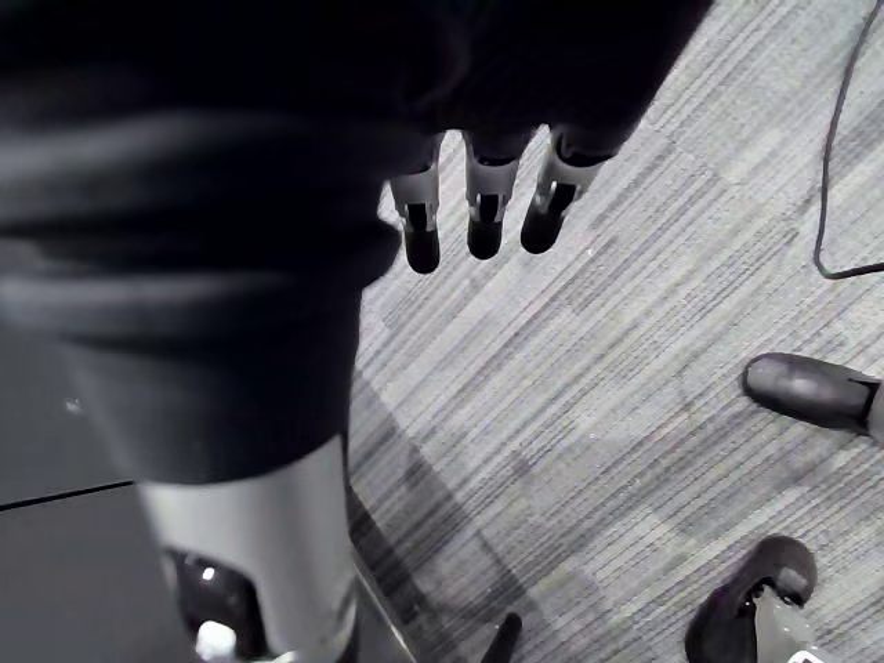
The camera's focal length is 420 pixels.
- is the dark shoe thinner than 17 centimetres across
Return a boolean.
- true
